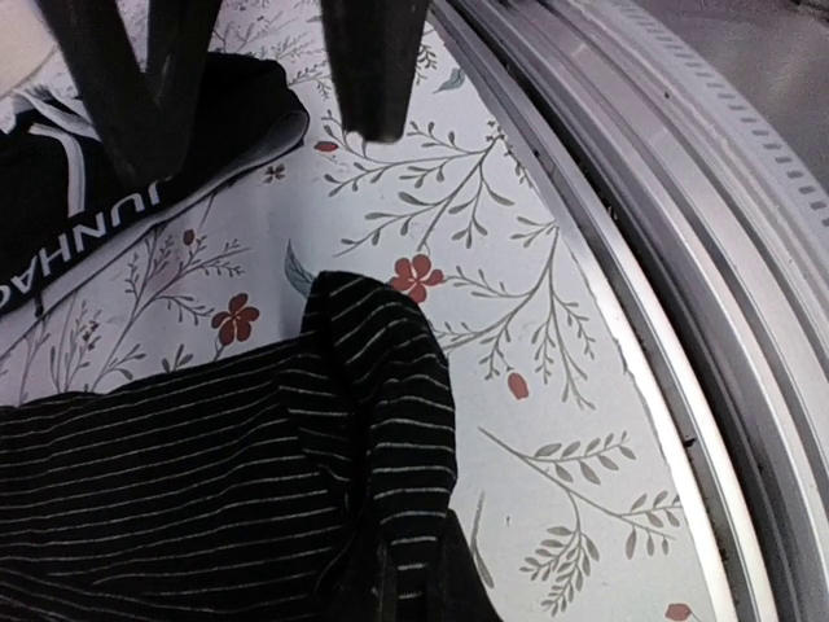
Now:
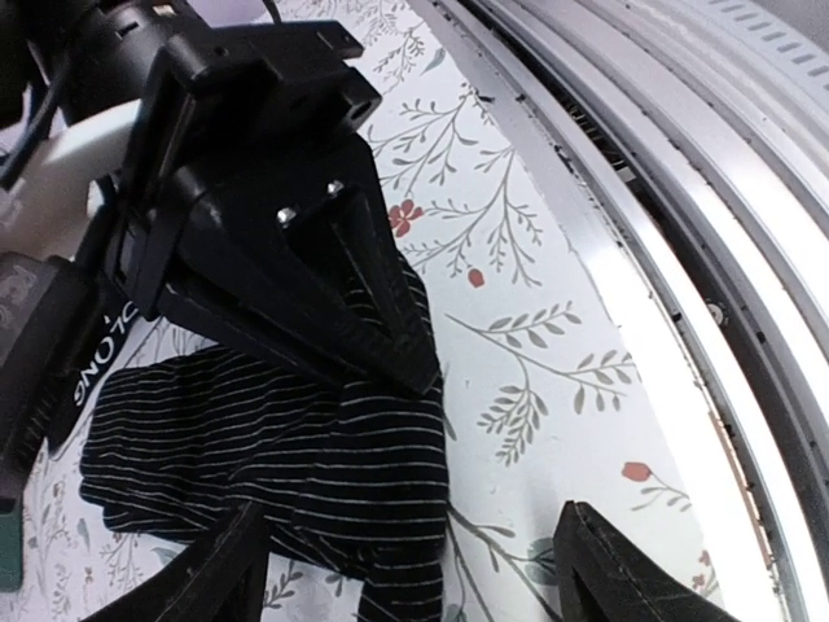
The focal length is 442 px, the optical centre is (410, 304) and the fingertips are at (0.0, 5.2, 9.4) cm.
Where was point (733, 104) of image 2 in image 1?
[767, 239]
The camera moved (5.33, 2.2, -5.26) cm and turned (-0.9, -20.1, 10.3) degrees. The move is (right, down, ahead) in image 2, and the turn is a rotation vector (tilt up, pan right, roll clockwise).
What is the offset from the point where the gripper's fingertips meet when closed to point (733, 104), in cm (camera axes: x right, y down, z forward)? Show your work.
Match in image 1: (767, 239)
Lens distortion: too large to triangulate
Depth ≈ 14.0 cm
Right of the camera ≈ 13.8 cm
Down from the camera ≈ -8.5 cm
From the fingertips = (right, down, depth) - fingertips = (13.8, -8.5, 14.0) - (0.0, 5.2, 9.4) = (13.8, -13.7, 4.6) cm
Between the fingers? no
